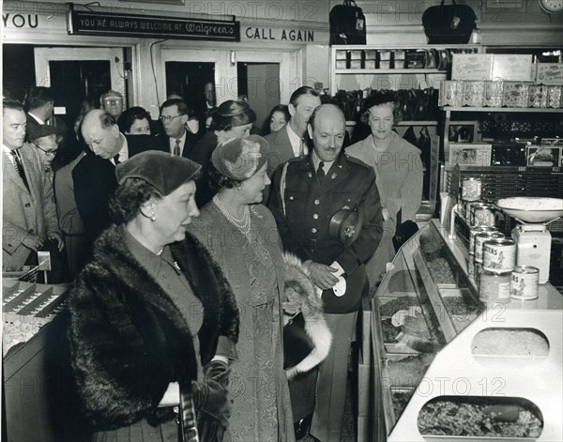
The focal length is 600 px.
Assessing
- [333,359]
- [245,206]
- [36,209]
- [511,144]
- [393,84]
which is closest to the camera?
[245,206]

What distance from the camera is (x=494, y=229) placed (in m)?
2.13

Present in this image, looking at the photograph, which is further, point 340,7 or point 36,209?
point 340,7

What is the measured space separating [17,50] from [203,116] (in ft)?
6.32

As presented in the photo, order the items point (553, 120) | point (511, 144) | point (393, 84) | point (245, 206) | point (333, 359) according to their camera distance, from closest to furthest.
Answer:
1. point (245, 206)
2. point (333, 359)
3. point (511, 144)
4. point (553, 120)
5. point (393, 84)

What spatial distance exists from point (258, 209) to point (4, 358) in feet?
3.66

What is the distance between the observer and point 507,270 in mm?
1773

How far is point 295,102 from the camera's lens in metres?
3.97

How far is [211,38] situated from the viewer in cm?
597

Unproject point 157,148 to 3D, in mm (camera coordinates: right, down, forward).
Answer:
(-930, -540, 4492)

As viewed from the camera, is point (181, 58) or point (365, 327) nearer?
point (365, 327)

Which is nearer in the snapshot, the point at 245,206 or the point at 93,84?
the point at 245,206

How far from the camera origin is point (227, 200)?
2.27 meters

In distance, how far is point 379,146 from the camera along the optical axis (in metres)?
4.09

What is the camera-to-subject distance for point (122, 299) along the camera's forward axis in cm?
165

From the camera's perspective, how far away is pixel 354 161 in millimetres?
3006

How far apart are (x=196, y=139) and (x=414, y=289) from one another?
2908 millimetres

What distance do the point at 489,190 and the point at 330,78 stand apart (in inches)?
108

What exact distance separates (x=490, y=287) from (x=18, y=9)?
15.2ft

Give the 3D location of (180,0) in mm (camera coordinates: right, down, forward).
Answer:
(-969, -2118, 5770)

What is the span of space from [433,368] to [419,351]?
0.71 meters

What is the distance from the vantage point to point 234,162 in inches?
89.0

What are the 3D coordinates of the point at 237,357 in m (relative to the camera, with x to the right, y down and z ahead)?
(-0.16, 0.49, 2.16)
